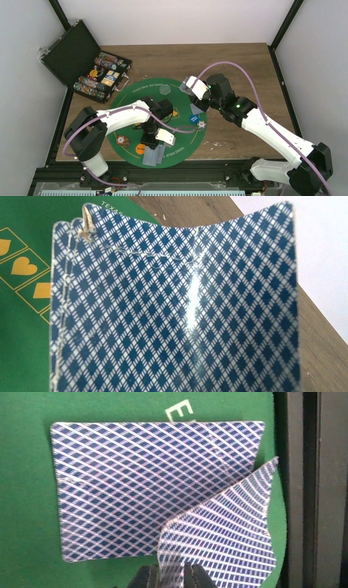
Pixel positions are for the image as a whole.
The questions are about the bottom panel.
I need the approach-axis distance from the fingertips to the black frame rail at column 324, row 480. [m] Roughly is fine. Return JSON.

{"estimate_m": 0.07}

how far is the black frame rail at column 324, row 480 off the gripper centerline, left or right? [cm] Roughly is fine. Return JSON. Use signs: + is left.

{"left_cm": -8}

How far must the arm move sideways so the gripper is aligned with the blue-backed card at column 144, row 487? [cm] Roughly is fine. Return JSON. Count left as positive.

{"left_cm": 1}

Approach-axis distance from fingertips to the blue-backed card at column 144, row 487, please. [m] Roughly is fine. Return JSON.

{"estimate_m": 0.04}

